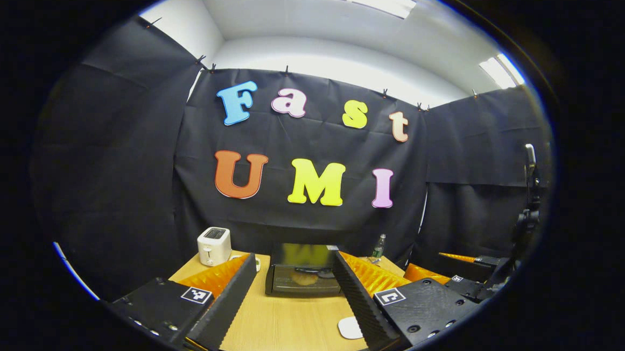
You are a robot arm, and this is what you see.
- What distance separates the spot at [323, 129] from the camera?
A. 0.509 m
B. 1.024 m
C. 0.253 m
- B. 1.024 m
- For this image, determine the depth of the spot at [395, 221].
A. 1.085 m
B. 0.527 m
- A. 1.085 m
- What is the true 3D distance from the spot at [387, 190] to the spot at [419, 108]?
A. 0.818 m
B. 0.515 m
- A. 0.818 m
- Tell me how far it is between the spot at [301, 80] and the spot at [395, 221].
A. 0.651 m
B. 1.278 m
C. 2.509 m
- B. 1.278 m
